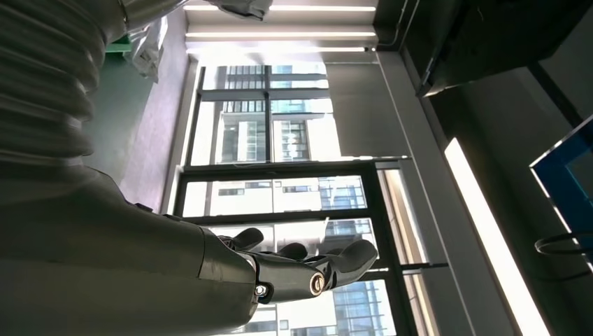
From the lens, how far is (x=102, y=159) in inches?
30.05

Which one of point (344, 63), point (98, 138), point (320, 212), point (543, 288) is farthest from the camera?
point (344, 63)

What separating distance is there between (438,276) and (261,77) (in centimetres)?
381.8

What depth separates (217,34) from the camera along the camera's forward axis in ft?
13.98

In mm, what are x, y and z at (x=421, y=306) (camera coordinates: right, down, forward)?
(1243, 1342, 2974)

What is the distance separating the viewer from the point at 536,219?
8.772 ft

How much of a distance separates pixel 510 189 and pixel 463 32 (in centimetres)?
259.6

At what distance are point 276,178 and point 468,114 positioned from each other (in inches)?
95.40

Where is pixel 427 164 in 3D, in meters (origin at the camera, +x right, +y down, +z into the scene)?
(1.556, -0.084, 3.561)

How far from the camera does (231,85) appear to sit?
15.804 feet

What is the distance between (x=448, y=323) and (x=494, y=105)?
2.21 meters

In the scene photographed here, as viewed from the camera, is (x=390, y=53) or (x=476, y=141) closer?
(x=476, y=141)

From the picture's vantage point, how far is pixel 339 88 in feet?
14.66

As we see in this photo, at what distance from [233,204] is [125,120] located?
2738 mm

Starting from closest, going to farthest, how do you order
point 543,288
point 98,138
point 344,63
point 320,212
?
point 98,138
point 543,288
point 320,212
point 344,63

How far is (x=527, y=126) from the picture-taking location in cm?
266.8

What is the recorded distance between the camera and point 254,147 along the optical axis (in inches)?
163.65

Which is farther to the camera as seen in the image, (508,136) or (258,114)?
(258,114)

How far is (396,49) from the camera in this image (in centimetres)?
474.1

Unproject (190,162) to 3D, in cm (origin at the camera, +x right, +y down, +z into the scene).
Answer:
(-136.4, -11.9, 388.4)

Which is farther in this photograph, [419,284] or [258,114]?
[258,114]

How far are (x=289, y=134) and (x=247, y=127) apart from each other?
0.63 m

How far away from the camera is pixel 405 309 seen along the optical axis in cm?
292.6
